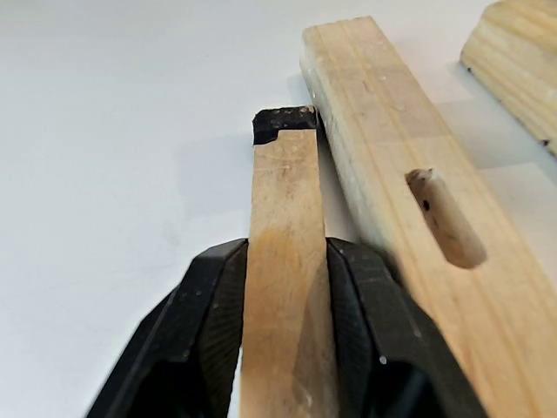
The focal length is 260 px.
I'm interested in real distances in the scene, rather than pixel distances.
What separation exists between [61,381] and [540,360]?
0.502 ft

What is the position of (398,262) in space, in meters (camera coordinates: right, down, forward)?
(0.036, 0.011, 0.084)

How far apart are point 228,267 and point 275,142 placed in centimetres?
6.8

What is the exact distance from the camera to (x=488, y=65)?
0.151 meters

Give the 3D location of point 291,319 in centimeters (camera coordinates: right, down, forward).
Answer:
(0.2, 2.8, 7.9)

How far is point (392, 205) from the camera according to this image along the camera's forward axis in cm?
9.4

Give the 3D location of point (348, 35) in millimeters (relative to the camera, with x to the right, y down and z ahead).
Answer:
(37, -108, 150)

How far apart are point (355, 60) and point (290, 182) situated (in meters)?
0.082

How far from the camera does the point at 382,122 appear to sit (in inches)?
4.42

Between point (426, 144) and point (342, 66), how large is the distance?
6.3cm

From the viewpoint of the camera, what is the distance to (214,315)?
2.43 inches

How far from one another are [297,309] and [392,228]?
0.042 m

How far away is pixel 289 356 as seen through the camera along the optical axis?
75 mm

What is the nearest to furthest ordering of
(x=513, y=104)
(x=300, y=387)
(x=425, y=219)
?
(x=300, y=387) → (x=425, y=219) → (x=513, y=104)

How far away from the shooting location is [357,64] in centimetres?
13.4

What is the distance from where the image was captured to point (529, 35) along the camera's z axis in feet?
0.410

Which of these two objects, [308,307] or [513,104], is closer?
[308,307]

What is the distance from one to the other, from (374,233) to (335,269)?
27mm

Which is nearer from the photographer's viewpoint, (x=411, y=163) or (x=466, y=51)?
(x=411, y=163)

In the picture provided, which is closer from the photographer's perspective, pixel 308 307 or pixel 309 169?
pixel 308 307

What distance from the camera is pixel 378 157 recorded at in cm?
10.6

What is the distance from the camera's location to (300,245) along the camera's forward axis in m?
0.091

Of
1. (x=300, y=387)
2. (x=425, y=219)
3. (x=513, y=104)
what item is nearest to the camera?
(x=300, y=387)
